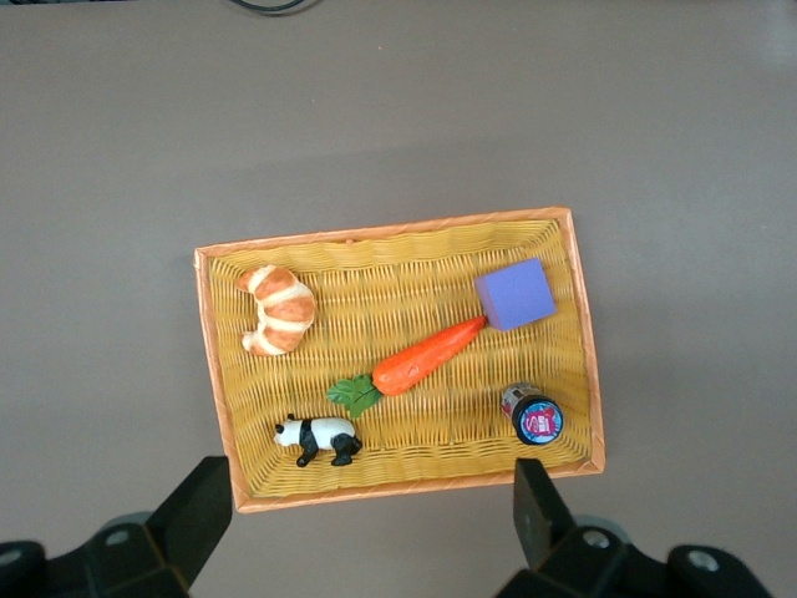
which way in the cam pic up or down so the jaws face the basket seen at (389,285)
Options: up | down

up

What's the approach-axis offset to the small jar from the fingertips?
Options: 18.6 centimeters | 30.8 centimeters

30.8 centimeters

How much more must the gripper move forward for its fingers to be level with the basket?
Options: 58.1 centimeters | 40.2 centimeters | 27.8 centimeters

40.2 centimeters

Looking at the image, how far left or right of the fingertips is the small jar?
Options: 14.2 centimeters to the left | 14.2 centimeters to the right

14.2 centimeters to the right

